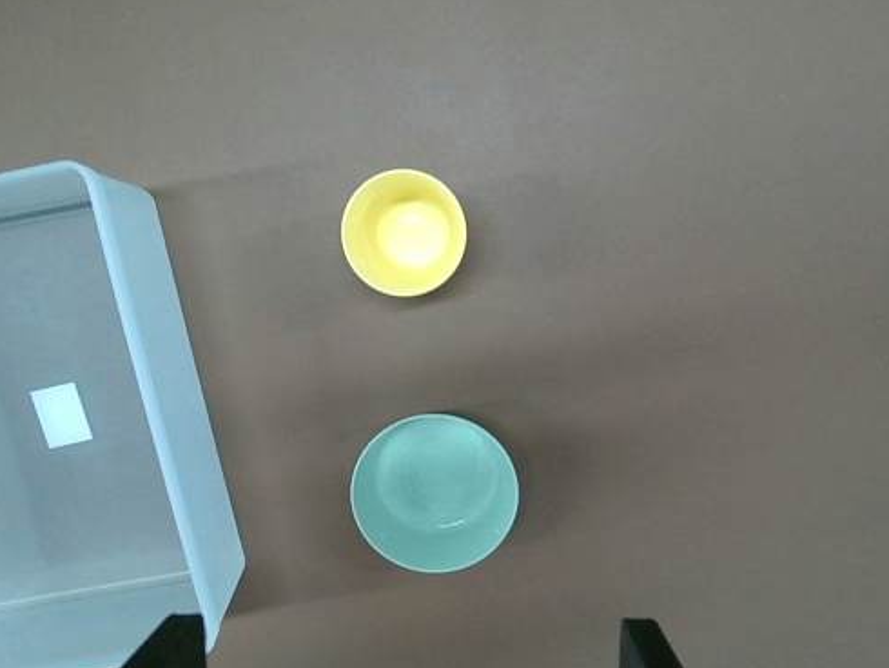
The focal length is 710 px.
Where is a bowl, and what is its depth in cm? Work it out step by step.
Location: (432, 483)
Edge pixels: (351, 493), (517, 493)
Size in pixels = 517 - 351 = 166 px
Physical size ≈ 12.5 cm
Distance = focal length × physical size / size in pixels = 710 × 12.5 / 166 = 53.5 cm
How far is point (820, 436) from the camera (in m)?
0.54
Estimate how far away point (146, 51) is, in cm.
48.7
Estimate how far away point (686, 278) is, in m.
0.52
